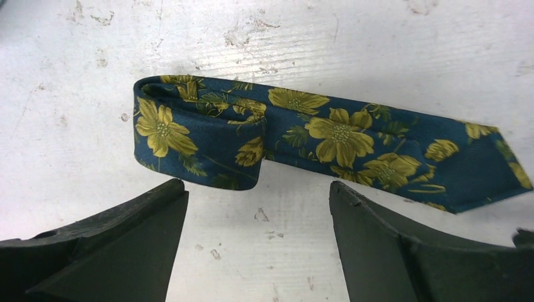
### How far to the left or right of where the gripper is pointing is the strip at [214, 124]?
Left by 2.4 cm

